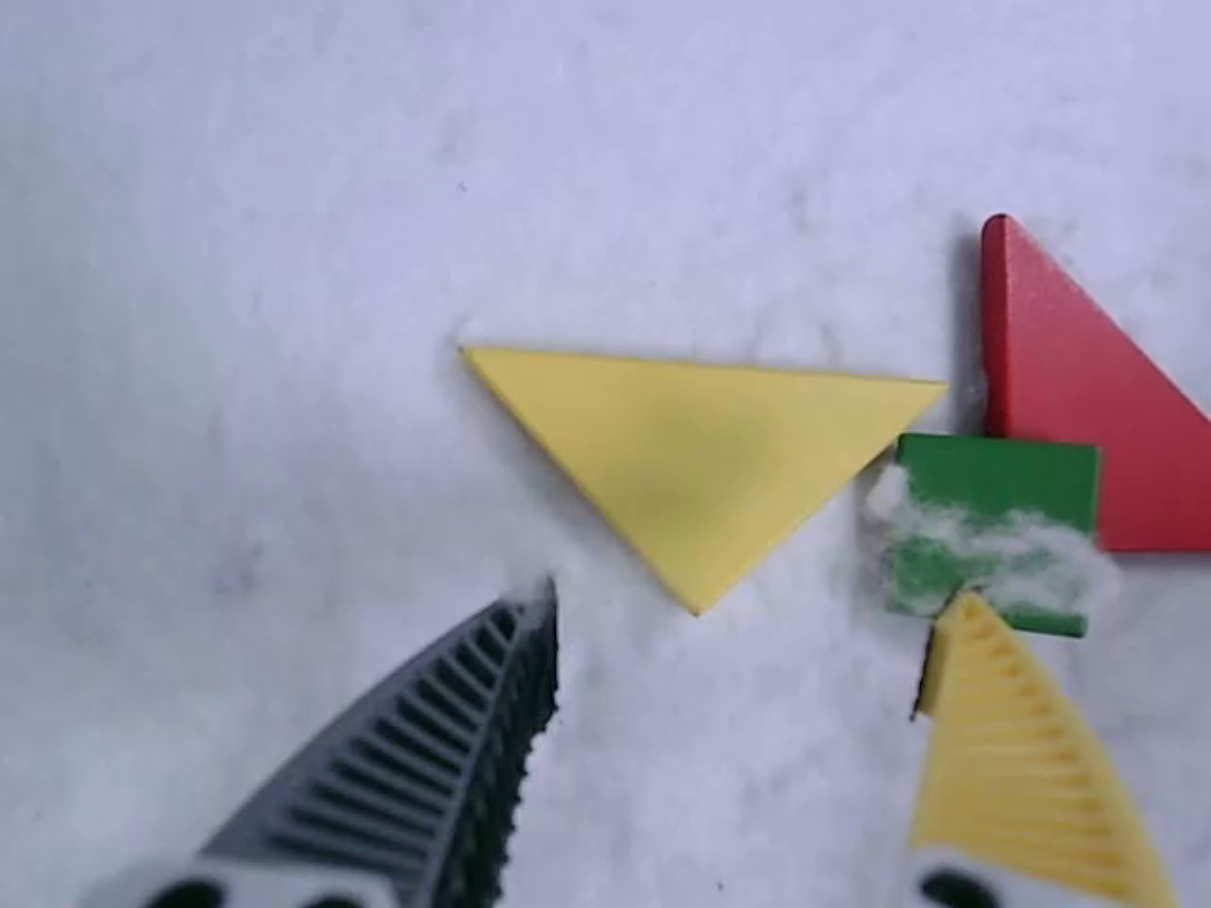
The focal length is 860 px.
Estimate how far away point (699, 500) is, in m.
0.15
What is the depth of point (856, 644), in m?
0.16
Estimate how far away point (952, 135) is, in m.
0.16
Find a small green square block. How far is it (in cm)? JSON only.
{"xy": [994, 521], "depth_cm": 14.8}
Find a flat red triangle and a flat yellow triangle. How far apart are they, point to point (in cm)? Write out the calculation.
Flat red triangle: pixel (1079, 417), depth ≈ 15.6 cm
Flat yellow triangle: pixel (702, 454), depth ≈ 14.8 cm
Offset across the image ≈ 6.9 cm
Depth offset = 15.6 − 14.8 = 0.8 cm
Straight-line distance = √(offset across the image² + depth offset²) = √(6.9² + 0.8²) = 6.9 cm
